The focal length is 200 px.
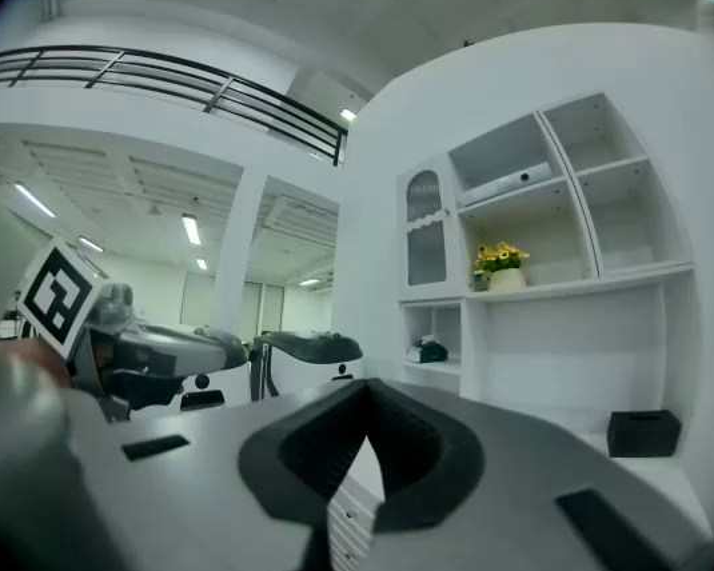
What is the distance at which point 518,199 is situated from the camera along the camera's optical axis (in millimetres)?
536

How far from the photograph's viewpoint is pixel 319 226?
282.3 centimetres

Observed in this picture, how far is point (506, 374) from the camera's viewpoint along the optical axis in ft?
2.161

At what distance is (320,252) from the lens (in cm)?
378.4

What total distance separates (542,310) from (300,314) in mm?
6393

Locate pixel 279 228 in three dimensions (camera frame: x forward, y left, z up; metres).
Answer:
(2.932, 1.195, 0.870)

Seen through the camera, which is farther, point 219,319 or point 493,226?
point 219,319

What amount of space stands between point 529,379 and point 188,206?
394.8cm

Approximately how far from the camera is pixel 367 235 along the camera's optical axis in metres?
1.549

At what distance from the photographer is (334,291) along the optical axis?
184.1 centimetres

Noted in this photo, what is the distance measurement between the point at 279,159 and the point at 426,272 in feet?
5.865

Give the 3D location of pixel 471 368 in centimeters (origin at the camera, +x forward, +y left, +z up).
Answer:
(62.5, -40.3, -29.7)

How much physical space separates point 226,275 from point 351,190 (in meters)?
1.375

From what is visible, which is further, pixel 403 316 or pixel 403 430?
pixel 403 316

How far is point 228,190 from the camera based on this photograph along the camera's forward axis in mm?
2111

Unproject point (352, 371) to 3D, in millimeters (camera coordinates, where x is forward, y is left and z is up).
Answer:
(1085, 24, -484)

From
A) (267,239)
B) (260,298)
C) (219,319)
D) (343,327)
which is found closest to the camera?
(219,319)

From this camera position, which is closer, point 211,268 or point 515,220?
point 515,220

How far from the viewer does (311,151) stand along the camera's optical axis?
2.138 meters

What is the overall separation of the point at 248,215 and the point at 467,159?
5.148 feet

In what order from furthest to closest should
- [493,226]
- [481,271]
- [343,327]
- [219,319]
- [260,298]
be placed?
[260,298]
[343,327]
[219,319]
[493,226]
[481,271]

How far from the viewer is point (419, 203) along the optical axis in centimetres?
82.8

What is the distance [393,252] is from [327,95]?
4.264m
